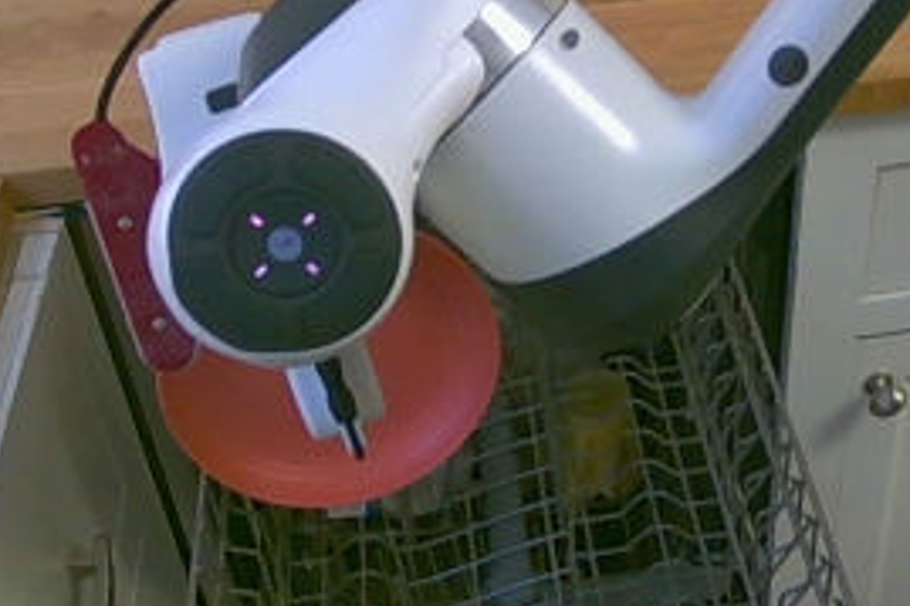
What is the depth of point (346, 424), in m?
0.561
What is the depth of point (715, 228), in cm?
46.6
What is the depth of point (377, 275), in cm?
40.6
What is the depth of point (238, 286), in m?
0.398
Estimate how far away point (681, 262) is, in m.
0.465
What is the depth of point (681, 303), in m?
0.479
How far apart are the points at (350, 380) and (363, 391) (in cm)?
0.7
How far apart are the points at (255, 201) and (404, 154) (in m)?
0.048
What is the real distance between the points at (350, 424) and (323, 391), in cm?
1.8
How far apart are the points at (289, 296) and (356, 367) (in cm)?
18.2
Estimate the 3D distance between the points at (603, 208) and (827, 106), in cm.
8.5
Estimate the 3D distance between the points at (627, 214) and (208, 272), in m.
0.141
